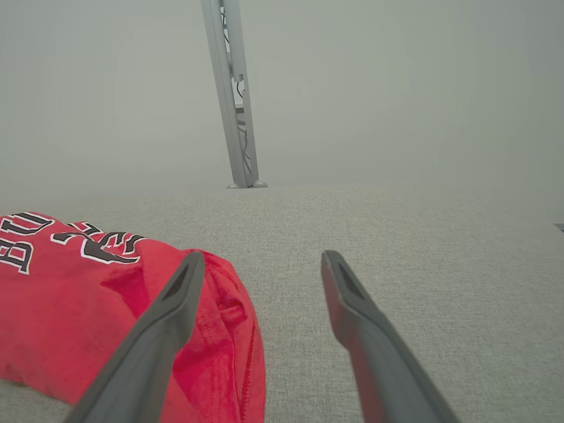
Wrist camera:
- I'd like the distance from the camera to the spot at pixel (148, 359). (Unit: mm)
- 59 mm
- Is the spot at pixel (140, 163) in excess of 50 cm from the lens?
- Yes
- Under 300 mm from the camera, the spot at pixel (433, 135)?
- No
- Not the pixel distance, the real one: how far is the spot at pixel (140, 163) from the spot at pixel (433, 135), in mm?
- 741 mm
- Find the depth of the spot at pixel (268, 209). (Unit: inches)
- 15.3 in
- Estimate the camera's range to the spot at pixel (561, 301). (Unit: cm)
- 23.2 cm
